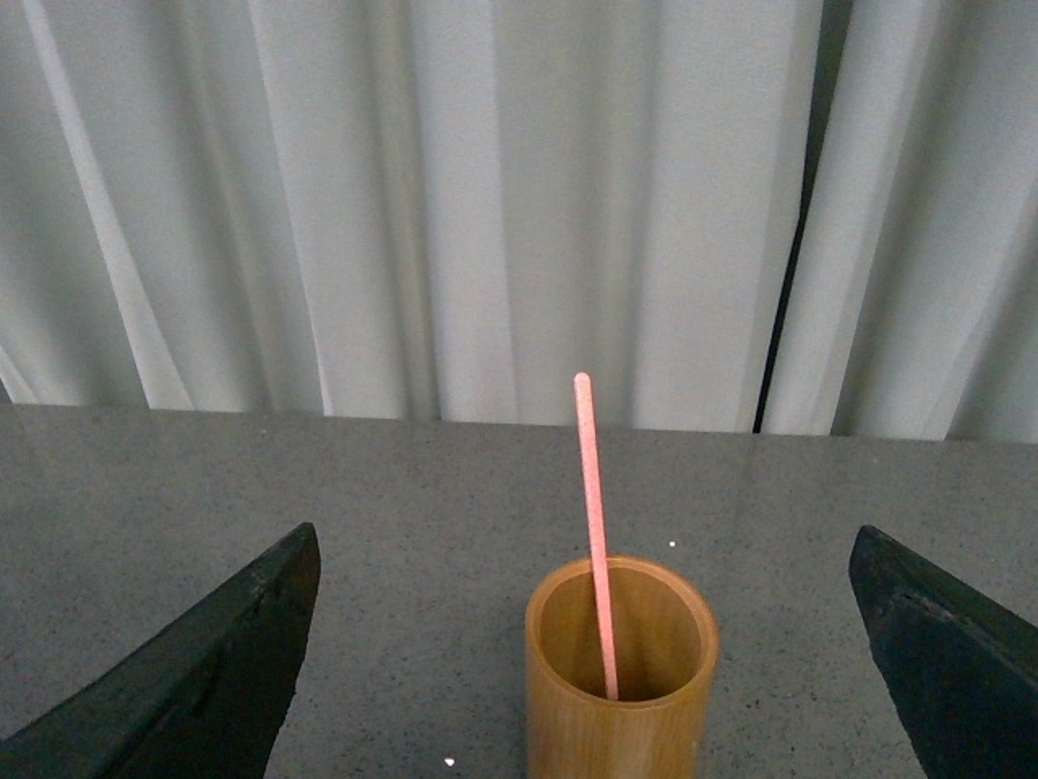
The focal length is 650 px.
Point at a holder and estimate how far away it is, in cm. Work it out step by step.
Position in the image: (621, 714)
Endpoints: (527, 667), (714, 667)
Span in pixels = 714 - 527 = 187 px
Physical span ≈ 7.5 cm
Distance from the camera = focal length · physical span / span in pixels = 650 · 7.5 / 187 = 26.1 cm
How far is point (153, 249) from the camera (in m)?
0.59
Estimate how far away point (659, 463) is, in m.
0.60
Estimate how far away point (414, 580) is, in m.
0.48
